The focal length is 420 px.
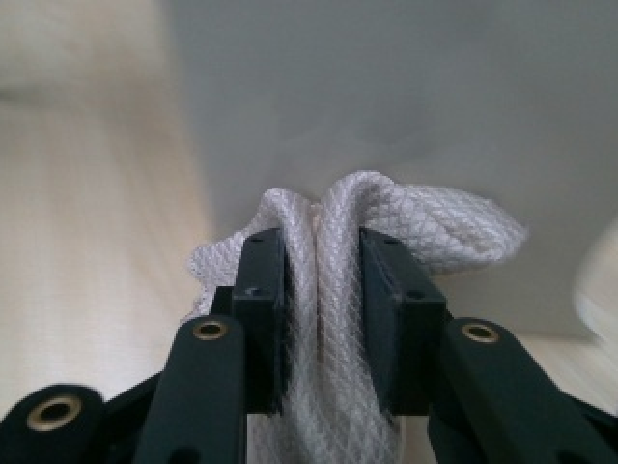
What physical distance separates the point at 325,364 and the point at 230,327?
0.025m

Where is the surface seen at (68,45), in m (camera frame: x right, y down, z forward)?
(-0.180, -0.140, 0.300)

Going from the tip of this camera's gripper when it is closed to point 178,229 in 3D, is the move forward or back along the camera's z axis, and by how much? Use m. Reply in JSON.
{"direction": "forward", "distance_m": 0.077}

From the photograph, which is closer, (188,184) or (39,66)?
(188,184)

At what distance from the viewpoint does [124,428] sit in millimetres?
61

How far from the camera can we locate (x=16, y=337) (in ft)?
0.496

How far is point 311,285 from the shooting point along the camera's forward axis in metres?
0.090

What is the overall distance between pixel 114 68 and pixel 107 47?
1.38 inches

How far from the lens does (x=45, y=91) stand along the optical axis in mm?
259

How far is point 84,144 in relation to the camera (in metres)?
0.226

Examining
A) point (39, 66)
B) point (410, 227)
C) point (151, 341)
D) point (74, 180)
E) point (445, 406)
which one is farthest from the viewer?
point (39, 66)

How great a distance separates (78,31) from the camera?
0.314m

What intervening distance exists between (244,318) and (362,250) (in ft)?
0.112

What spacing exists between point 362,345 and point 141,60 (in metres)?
0.278

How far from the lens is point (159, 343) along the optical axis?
0.153 meters

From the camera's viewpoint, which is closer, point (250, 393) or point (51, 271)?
point (250, 393)

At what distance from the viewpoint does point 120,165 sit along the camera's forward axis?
21.6 centimetres

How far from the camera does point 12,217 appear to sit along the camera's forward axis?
18.9 centimetres

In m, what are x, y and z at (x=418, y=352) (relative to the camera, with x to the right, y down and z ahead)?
(0.018, 0.021, 0.073)

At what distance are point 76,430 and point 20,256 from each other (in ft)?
0.526

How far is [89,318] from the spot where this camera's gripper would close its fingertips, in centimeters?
10.1

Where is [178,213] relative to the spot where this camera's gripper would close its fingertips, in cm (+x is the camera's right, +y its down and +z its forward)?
(-6.2, -1.5, 8.3)

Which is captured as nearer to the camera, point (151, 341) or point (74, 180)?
point (151, 341)

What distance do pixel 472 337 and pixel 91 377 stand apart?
133 millimetres

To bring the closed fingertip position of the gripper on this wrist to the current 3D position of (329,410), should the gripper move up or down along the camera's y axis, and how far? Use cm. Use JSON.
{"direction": "down", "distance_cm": 2.7}

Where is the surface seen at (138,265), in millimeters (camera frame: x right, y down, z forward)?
(-73, 15, 175)

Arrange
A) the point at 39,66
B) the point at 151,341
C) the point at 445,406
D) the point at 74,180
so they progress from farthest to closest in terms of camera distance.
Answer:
1. the point at 39,66
2. the point at 74,180
3. the point at 151,341
4. the point at 445,406
